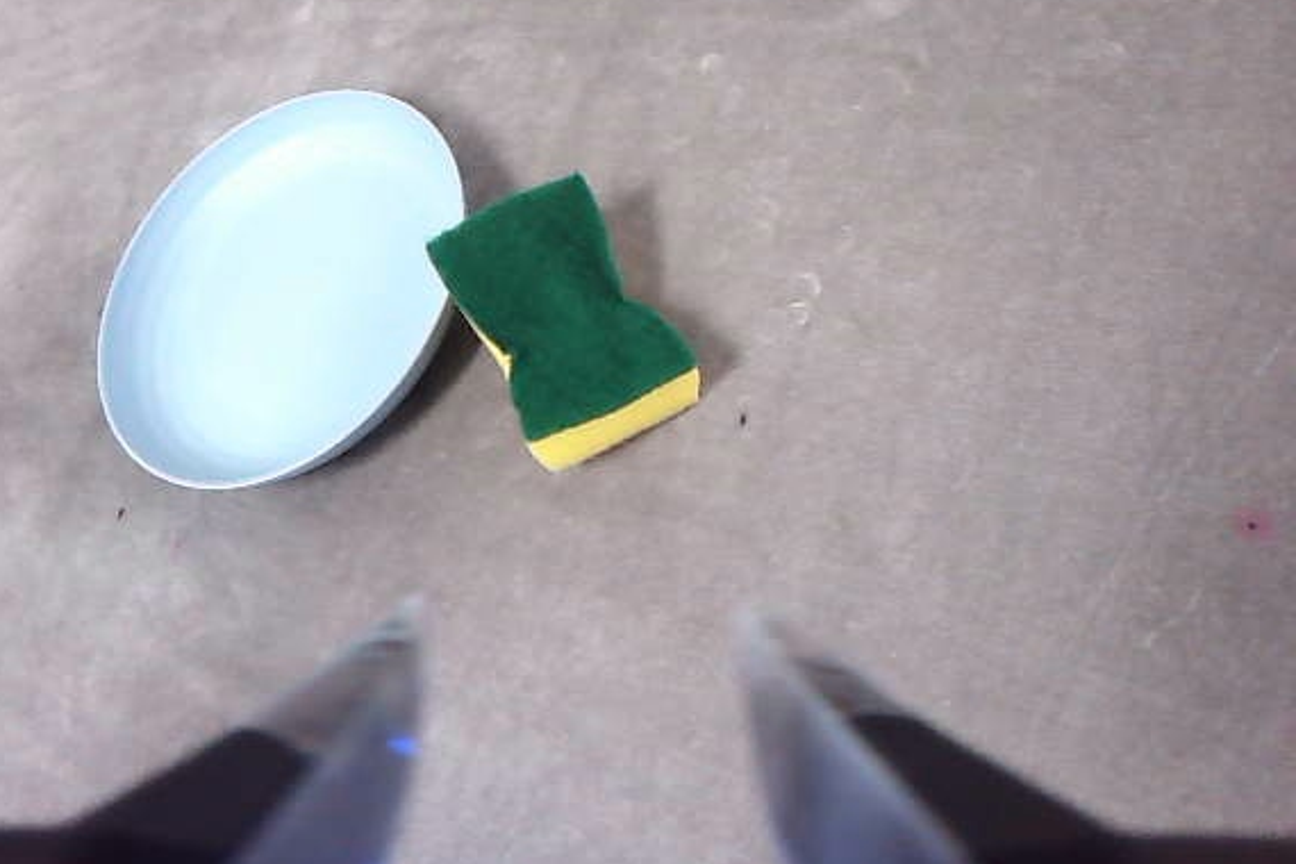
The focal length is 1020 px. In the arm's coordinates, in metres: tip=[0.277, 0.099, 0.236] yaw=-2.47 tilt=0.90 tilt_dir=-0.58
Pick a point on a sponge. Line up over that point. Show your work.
Sponge: at (596, 369)
Where the gripper would land: (852, 850)
Error right in the picture ≈ -0.067 m
Error up in the picture ≈ 0.158 m
Picture right, in the arm's axes = (cos(yaw), sin(yaw)) = (cos(-2.47), sin(-2.47)) = (-0.783, -0.622)
Picture up, in the arm's axes = (-sin(yaw), cos(yaw)) = (0.622, -0.783)
Move = error right * picture right + error up * picture up = -0.067 * (-0.783, -0.622) + 0.158 * (0.622, -0.783) = (0.151, -0.082) m
Target = tip + move = (0.277, 0.099) + (0.151, -0.082) = (0.428, 0.017) m
Distance to move = sqrt(0.151^2 + (-0.082)^2) = 0.172 m
Already lined up (within 0.02 m)? 0.172 >= 0.02, so no
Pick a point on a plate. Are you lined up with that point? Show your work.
Plate: at (278, 296)
Where the gripper would land: (852, 850)
Error right in the picture ≈ -0.237 m
Error up in the picture ≈ 0.246 m
Picture right, in the arm's axes = (cos(yaw), sin(yaw)) = (cos(-2.47), sin(-2.47)) = (-0.783, -0.622)
Picture up, in the arm's axes = (-sin(yaw), cos(yaw)) = (0.622, -0.783)
Move = error right * picture right + error up * picture up = -0.237 * (-0.783, -0.622) + 0.246 * (0.622, -0.783) = (0.339, -0.045) m
Target = tip + move = (0.277, 0.099) + (0.339, -0.045) = (0.616, 0.054) m
Distance to move = sqrt(0.339^2 + (-0.045)^2) = 0.342 m
Lined up (within 0.02 m)? 0.342 >= 0.02, so no
